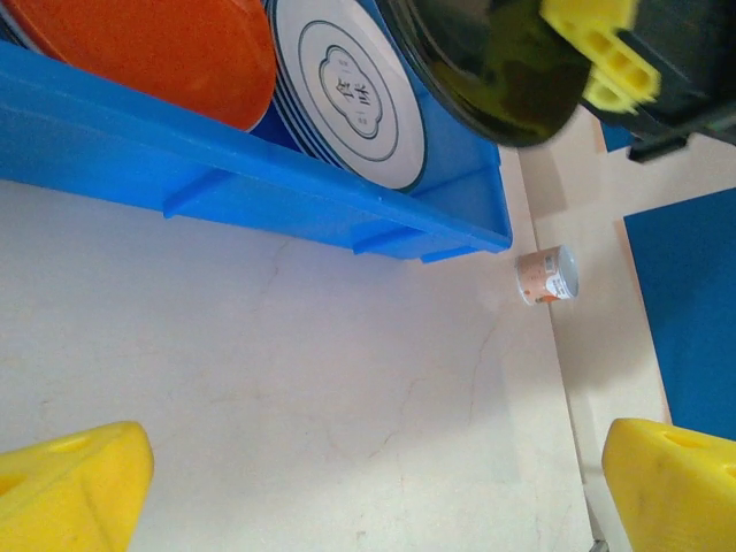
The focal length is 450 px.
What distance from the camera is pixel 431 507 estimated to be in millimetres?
368

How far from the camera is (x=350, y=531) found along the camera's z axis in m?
0.294

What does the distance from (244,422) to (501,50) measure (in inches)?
8.85

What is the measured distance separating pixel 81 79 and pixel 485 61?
138mm

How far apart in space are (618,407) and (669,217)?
0.300 metres

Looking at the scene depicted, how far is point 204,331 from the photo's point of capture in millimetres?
246

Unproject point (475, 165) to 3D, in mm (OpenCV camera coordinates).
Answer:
(92, -95, 389)

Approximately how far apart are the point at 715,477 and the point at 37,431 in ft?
0.716

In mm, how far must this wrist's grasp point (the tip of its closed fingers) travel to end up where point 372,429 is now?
252

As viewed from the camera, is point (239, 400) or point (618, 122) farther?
point (239, 400)

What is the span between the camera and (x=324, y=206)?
0.816 feet

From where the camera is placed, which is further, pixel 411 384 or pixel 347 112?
pixel 411 384

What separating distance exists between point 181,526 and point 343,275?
0.629ft

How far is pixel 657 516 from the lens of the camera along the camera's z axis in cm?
7.8

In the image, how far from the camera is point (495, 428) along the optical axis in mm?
486

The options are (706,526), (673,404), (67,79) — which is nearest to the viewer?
(706,526)

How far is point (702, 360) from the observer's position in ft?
2.089

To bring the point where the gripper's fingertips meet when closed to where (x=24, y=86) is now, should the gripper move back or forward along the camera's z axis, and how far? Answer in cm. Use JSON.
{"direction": "forward", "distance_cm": 2.3}

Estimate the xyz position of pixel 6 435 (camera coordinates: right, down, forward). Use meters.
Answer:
(-0.139, 0.061, 0.172)

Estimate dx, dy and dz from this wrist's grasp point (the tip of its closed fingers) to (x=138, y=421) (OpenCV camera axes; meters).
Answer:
(-0.109, 0.033, 0.116)

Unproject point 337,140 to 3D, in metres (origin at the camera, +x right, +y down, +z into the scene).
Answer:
(-0.023, -0.098, 0.330)

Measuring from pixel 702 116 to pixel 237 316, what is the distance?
0.249 meters

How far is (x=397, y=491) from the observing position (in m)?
0.339

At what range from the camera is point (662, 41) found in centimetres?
17.7

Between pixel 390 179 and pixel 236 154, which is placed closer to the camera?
pixel 236 154

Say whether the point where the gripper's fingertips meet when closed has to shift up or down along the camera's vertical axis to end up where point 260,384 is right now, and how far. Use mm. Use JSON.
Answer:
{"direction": "down", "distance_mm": 30}

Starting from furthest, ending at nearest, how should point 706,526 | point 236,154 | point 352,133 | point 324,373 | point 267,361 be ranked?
point 352,133
point 324,373
point 267,361
point 236,154
point 706,526
